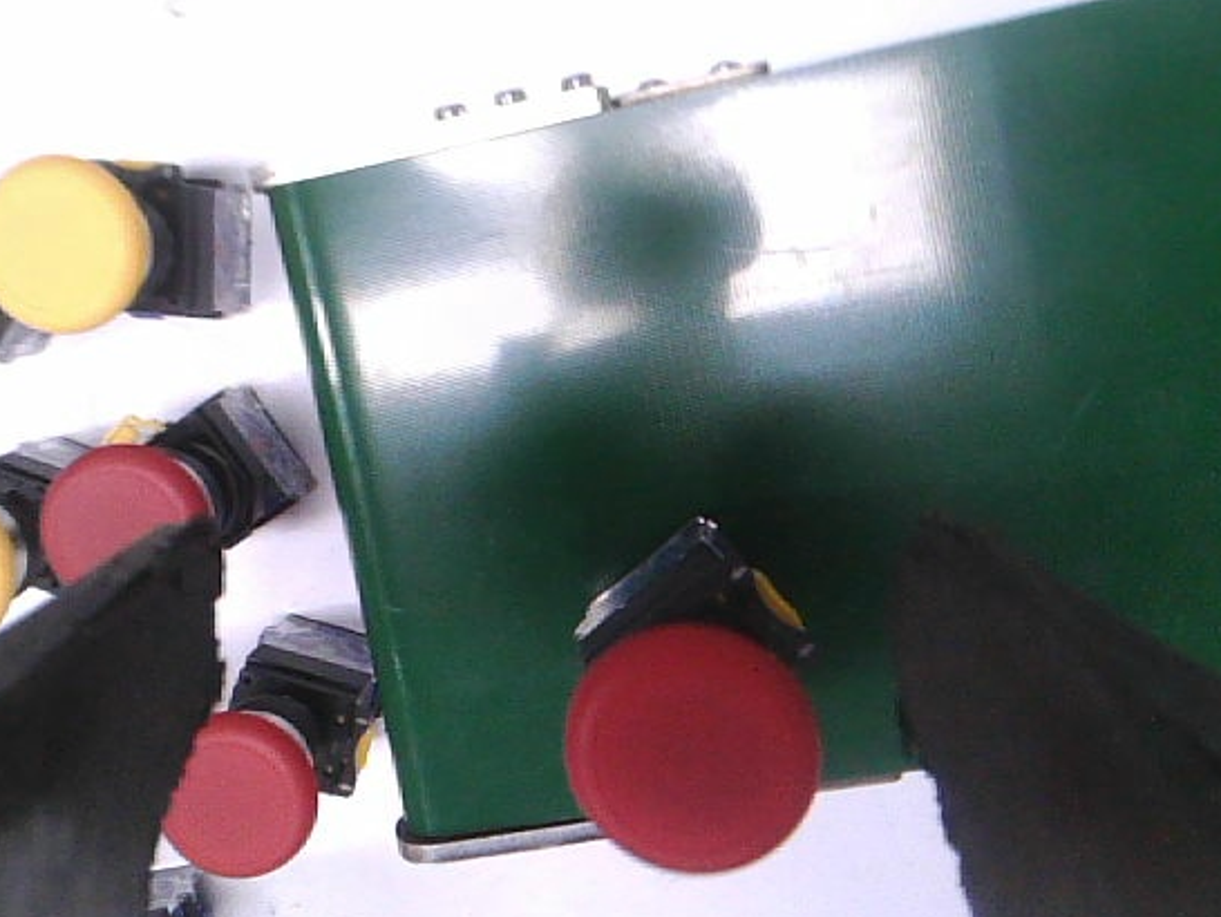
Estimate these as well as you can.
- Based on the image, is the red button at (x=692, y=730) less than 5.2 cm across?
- Yes.
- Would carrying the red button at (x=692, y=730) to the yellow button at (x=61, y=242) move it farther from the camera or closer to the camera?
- Farther.
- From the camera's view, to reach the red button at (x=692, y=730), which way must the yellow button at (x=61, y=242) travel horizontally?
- Right.
